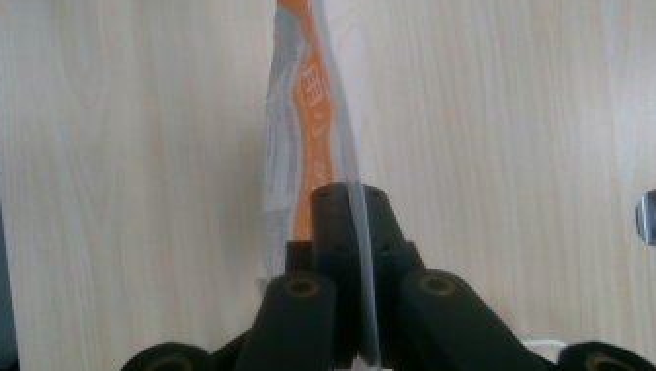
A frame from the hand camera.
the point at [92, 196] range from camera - 28.4 cm
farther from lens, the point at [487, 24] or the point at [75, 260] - the point at [487, 24]
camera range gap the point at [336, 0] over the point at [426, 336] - 26.1 cm
